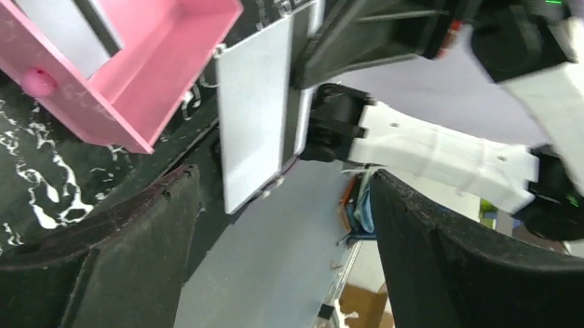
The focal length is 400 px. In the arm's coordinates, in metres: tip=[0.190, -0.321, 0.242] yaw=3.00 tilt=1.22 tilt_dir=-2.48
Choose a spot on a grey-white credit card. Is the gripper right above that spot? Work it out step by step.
Grey-white credit card: pixel (264, 108)
Where the gripper would land: (235, 168)
Offset right in the image: about 0.005 m
Offset up in the image: about 0.024 m
Image right, in the arm's axes = (cos(yaw), sin(yaw)) = (cos(3.00), sin(3.00)) = (-0.990, 0.141)
Image up, in the arm's axes = (-sin(yaw), cos(yaw)) = (-0.141, -0.990)
Move = offset right * image right + offset up * image up = 0.005 * (-0.990, 0.141) + 0.024 * (-0.141, -0.990) = (-0.008, -0.023) m
Goal = tip + move = (0.190, -0.321) + (-0.008, -0.023) = (0.182, -0.344) m
Distance to move = sqrt((-0.008)^2 + (-0.023)^2) = 0.024 m
Lined up (within 0.02 m)? 0.024 >= 0.02, so no
